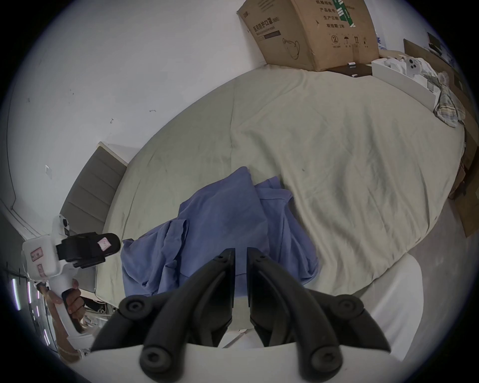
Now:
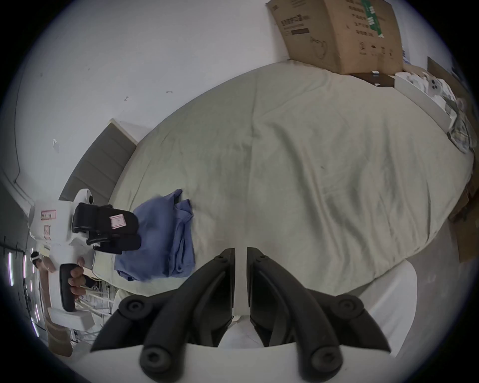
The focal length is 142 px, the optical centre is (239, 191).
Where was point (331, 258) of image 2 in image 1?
[322, 265]
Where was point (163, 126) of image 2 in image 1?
[149, 145]
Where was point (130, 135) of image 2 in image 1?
[119, 157]
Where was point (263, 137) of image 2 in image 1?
[242, 147]
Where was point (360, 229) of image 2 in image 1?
[350, 229]
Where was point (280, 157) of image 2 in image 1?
[260, 165]
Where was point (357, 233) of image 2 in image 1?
[347, 234]
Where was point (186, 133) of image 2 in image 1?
[170, 151]
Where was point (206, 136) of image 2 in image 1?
[189, 151]
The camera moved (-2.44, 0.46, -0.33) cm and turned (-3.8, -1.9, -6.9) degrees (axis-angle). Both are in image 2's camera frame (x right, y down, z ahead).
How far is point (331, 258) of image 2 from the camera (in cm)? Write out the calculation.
In image 1: (322, 265)
Lens distortion: too large to triangulate
Depth ≈ 14.1 cm
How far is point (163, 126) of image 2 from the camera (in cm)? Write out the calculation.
In image 1: (149, 145)
Lens distortion: too large to triangulate
Depth ≈ 83.1 cm
